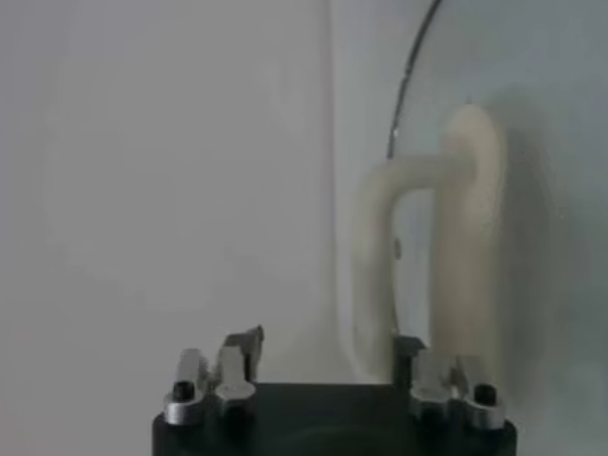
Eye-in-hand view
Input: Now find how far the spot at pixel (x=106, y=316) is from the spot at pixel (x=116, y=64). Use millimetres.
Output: 250 millimeters
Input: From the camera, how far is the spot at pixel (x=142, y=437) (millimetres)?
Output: 514 millimeters
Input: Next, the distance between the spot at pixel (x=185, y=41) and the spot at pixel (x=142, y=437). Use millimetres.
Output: 426 millimeters
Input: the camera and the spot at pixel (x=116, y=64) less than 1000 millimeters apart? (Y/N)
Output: Y
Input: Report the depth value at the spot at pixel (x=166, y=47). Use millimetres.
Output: 421 millimeters
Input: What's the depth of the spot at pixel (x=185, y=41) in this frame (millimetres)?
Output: 422 millimeters
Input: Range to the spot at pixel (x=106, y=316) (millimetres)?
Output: 474 millimeters
